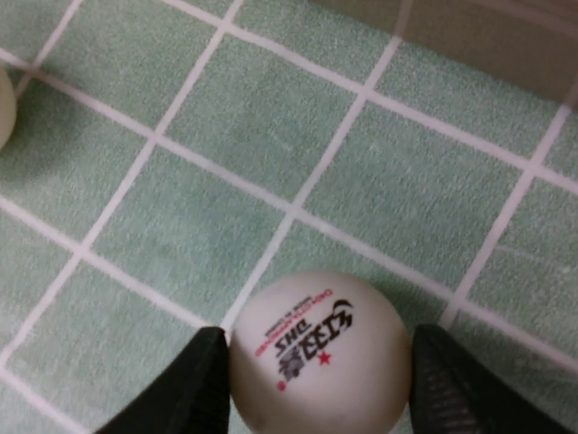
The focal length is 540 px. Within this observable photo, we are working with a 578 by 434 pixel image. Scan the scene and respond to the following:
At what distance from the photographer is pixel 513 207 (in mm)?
137

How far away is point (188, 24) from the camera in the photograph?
0.165 metres

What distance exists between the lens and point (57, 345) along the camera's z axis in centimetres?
15.0

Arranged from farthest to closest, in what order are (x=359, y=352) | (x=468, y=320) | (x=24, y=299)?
(x=24, y=299) > (x=468, y=320) > (x=359, y=352)

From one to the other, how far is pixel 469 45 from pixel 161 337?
107mm

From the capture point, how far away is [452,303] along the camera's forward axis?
0.441 feet

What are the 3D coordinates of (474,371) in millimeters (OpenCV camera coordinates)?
(32, 26, 92)

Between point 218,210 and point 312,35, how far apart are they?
57 mm

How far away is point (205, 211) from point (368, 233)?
4.5 centimetres

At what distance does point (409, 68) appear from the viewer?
0.150 meters

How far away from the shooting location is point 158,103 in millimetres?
161

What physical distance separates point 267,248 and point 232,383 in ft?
0.153

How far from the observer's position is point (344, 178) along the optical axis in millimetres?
146

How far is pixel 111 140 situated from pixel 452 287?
104 millimetres

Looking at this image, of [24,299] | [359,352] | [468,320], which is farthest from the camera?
[24,299]

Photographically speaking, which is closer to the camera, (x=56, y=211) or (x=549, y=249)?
(x=549, y=249)

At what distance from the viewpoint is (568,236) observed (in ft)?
0.436

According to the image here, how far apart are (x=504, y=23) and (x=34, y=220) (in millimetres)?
133

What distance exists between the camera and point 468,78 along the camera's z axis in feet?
0.479

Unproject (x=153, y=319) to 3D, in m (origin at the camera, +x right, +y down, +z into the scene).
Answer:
(-0.036, 0.028, 0.147)

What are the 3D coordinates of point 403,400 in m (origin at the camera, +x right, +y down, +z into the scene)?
(0.022, 0.036, 0.106)

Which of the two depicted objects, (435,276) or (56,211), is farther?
(56,211)

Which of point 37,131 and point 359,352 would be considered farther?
point 37,131
